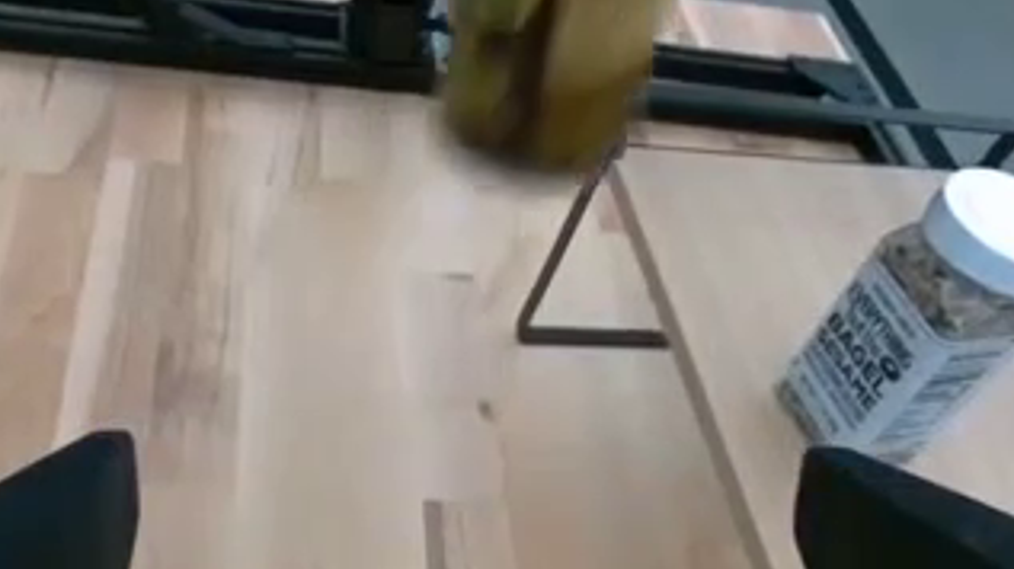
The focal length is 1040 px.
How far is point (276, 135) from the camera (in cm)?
67.6
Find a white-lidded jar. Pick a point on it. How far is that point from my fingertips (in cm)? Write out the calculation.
Where the fingertips would meet: at (477, 485), depth ≈ 10.9 cm
White-lidded jar: at (935, 314), depth ≈ 31.5 cm
Forward = object depth - fingertip depth = 31.5 - 10.9 = 20.6 cm
Right of the fingertips ≈ 16.0 cm
Down from the fingertips ≈ -1.7 cm
Distance = √(forward² + right² + down²) = √(20.6² + 16.0² + (-1.7)²) = 26.1 cm
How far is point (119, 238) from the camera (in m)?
0.594
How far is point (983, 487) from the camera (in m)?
0.378
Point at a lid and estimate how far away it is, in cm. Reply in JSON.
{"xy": [999, 225], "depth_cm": 30.5}
